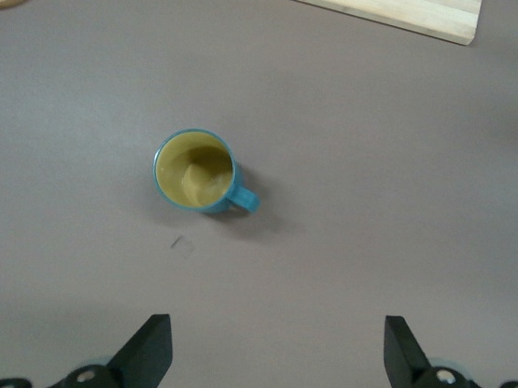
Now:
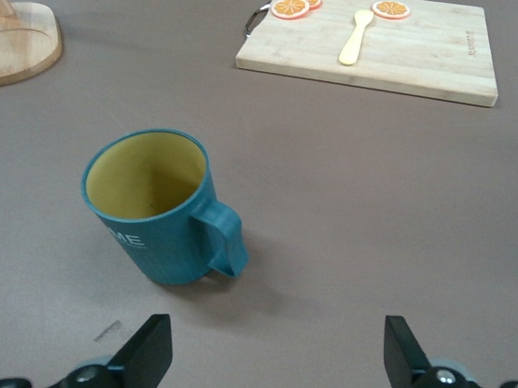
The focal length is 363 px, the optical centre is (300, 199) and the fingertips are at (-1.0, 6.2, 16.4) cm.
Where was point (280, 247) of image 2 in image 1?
[280, 184]
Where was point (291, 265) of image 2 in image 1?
[288, 198]
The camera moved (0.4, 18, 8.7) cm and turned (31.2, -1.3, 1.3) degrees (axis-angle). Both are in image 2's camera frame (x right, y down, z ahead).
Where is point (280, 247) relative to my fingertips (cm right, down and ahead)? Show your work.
Same point in image 1: (280, 184)
Lens distortion: small
Without the rotation = (280, 184) rotated by (-31.2, 1.3, -1.3) degrees = (288, 399)
Parallax in y = 399 - 247 = 152 px
Pixels from centre = 399 - 199 = 200 px
Depth = (focal length × move down - pixels from centre × move ahead) / parallax = (363 × 18 - 200 × 8.7) / 152 = (6534 - 1740) / 152 = 4794 / 152 = 31.5 cm
Right of the camera = (x - centre x) × depth / focal length = (280 - 300) × 31.5 / 363 = -1.7 cm
Down from the camera = (y - centre y) × depth / focal length = (247 - 199) × 31.5 / 363 = 4.2 cm
From the fingertips = (right, down, depth) - fingertips = (-1.7, 4.2, 31.5) - (-1.0, 6.2, 16.4) = (-0.7, -2.0, 15.1) cm
Would closing now pinch that exact spot? no
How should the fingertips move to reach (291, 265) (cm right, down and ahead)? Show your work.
Same point in image 1: (288, 198)
Lens distortion: small
Without the rotation = (288, 198) rotated by (-31.2, 1.3, -1.3) degrees = (298, 418)
Parallax in y = 418 - 265 = 153 px
Pixels from centre = 418 - 199 = 219 px
Depth = (focal length × move down - pixels from centre × move ahead) / parallax = (363 × 18 - 219 × 8.7) / 153 = (6534 - 1905.3) / 153 = 4628.7 / 153 = 30.3 cm
Right of the camera = (x - centre x) × depth / focal length = (291 - 300) × 30.3 / 363 = -0.8 cm
Down from the camera = (y - centre y) × depth / focal length = (265 - 199) × 30.3 / 363 = 5.5 cm
From the fingertips = (right, down, depth) - fingertips = (-0.8, 5.5, 30.3) - (-1.0, 6.2, 16.4) = (0.2, -0.7, 13.9) cm
Would closing now pinch that exact spot? no
